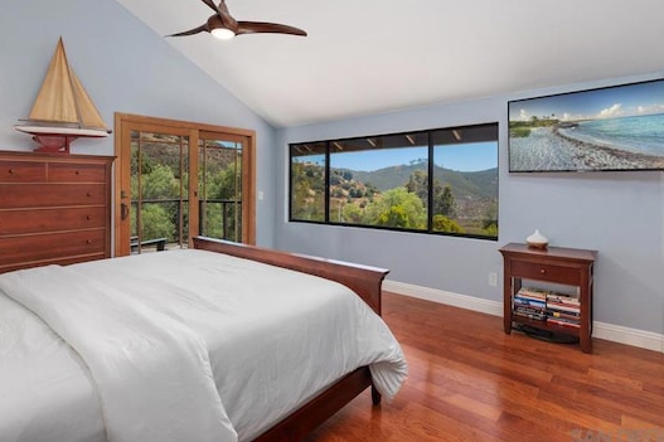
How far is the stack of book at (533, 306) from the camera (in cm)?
309.4
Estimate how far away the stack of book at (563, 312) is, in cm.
295.5
